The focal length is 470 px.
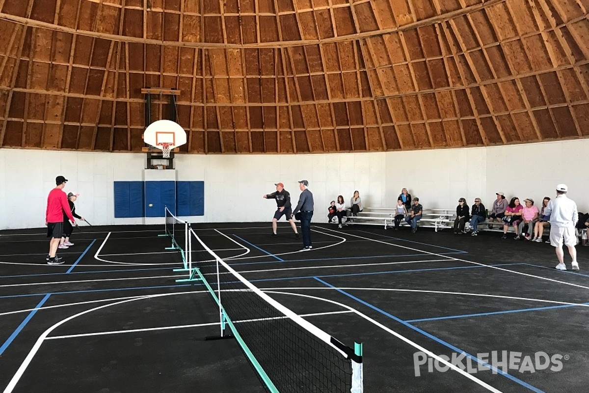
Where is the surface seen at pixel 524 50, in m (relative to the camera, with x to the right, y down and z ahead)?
(8.49, -5.39, 17.31)

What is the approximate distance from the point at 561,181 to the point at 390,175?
26.4 ft

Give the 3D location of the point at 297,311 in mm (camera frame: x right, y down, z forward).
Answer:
(45, 1922, 7859)

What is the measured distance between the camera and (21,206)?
2214 centimetres

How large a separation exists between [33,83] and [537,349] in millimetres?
21827

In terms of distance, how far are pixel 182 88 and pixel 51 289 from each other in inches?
616

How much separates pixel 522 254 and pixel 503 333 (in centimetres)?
844

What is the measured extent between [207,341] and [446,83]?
17.4m

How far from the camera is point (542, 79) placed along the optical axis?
57.8 feet

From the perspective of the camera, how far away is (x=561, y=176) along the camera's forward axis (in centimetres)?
1841

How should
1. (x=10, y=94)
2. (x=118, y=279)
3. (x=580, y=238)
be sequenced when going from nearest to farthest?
(x=118, y=279)
(x=580, y=238)
(x=10, y=94)

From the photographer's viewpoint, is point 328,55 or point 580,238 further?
point 328,55

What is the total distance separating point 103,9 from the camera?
19.9m

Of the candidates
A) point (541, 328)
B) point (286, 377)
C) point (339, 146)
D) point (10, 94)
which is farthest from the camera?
point (339, 146)

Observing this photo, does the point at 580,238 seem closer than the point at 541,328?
No

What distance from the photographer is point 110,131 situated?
2350cm

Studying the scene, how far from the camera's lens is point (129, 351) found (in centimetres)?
601

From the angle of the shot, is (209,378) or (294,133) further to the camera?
(294,133)

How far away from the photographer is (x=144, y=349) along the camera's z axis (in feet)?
20.1

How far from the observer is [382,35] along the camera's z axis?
20.5m

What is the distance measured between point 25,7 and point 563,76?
20669 millimetres

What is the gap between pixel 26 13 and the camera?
1859 centimetres

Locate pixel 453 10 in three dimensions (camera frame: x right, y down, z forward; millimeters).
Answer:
(6156, -7222, 18172)
